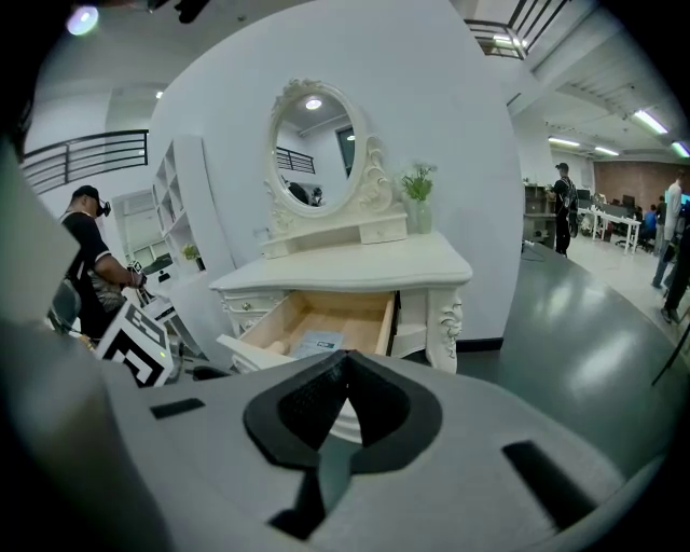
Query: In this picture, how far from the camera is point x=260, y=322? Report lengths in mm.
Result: 367
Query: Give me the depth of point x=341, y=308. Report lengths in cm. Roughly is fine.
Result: 48
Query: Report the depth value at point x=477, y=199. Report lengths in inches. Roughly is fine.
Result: 20
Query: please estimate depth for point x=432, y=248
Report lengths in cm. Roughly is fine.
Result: 41
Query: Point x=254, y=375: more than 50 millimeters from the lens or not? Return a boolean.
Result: true
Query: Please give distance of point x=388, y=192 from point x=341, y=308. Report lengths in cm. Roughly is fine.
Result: 48
